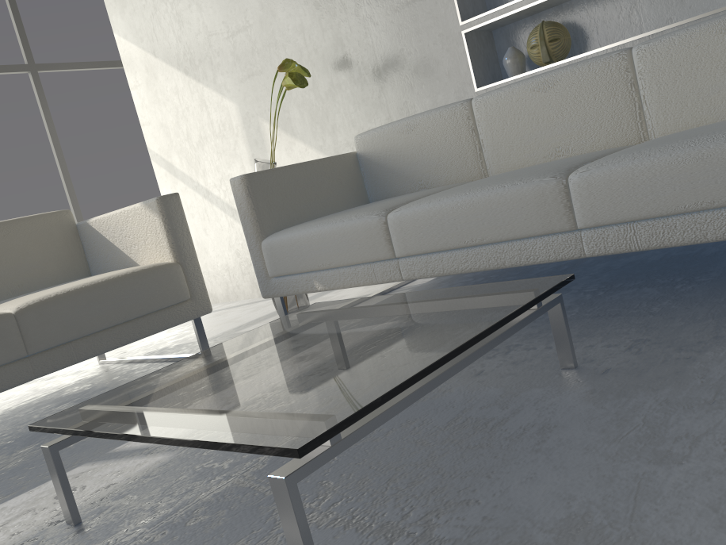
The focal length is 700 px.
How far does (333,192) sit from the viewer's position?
2709 millimetres

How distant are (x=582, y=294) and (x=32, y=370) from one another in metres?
1.59

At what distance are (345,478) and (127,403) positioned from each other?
0.41 metres

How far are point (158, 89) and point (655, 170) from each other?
3.09m

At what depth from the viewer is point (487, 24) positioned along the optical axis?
2.63 metres

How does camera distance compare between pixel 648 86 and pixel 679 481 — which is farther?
pixel 648 86

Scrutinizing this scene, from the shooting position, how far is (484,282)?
257 centimetres

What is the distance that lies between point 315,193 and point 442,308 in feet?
4.52

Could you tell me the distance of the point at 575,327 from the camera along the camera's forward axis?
5.53ft

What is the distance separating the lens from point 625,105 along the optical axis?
211cm

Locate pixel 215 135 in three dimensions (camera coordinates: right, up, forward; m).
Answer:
(-0.77, 0.72, 3.71)

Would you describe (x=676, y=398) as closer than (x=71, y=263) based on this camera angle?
Yes

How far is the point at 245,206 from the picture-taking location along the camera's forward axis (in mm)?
2433

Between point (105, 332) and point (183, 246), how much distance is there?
0.41 m

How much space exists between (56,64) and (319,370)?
178 inches

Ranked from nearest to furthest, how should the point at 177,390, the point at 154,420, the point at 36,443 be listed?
the point at 154,420, the point at 177,390, the point at 36,443

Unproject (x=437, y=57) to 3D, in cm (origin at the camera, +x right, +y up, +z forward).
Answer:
(29, 84, 275)

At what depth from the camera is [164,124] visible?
396 cm

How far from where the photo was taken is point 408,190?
2708 mm

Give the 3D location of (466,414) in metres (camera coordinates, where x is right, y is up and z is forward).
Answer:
(0.19, -0.26, 1.31)

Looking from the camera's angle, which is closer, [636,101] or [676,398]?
[676,398]

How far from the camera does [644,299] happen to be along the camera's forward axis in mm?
1770

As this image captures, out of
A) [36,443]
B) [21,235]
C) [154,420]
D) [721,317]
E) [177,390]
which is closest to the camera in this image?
[154,420]
